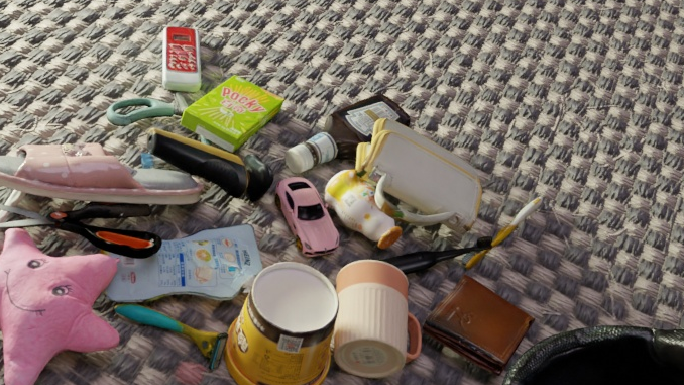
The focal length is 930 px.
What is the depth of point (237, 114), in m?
1.260
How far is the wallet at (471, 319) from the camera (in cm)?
108.4
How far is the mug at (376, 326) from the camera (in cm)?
104.6
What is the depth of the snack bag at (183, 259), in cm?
108.5
